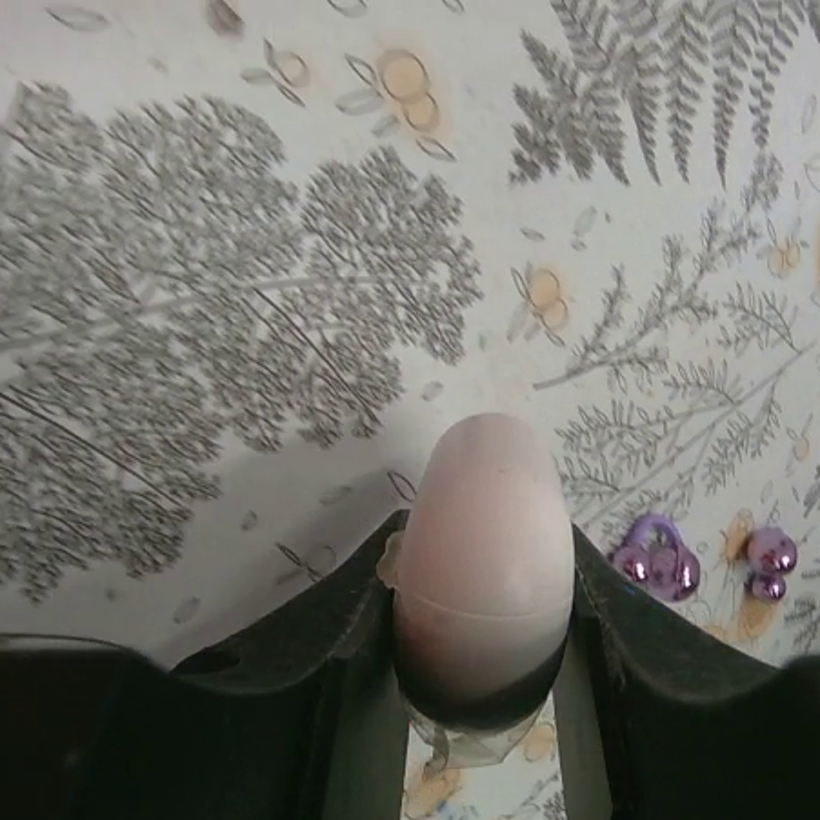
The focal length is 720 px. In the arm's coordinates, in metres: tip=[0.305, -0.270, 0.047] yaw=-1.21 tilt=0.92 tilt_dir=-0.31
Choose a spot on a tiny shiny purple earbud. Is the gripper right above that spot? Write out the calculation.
Tiny shiny purple earbud: pixel (659, 564)
Where the gripper would land: (409, 499)
Gap right in the image ≈ 0.084 m
Gap up in the image ≈ -0.034 m
Image right, in the arm's axes = (cos(yaw), sin(yaw)) = (cos(-1.21), sin(-1.21)) = (0.353, -0.936)
Image up, in the arm's axes = (-sin(yaw), cos(yaw)) = (0.936, 0.353)
Move = gap right * image right + gap up * image up = 0.084 * (0.353, -0.936) + (-0.034) * (0.936, 0.353) = (-0.002, -0.091) m
Goal = tip + move = (0.305, -0.270) + (-0.002, -0.091) = (0.303, -0.361) m
Length of the move = sqrt((-0.002)^2 + (-0.091)^2) = 0.091 m
Lined up (within 0.02 m)? 0.091 >= 0.02, so no
